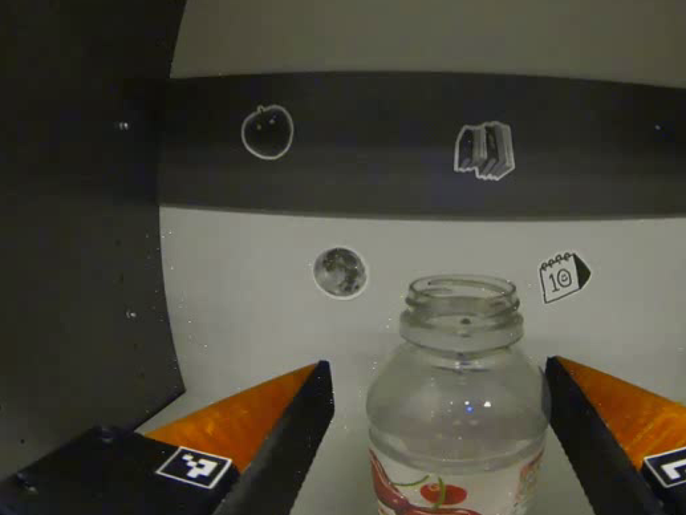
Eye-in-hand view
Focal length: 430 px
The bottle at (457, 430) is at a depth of 0.12 meters.
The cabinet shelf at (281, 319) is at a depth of 0.32 meters.
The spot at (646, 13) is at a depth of 0.22 meters.
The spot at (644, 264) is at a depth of 0.27 meters.
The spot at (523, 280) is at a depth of 0.28 meters.
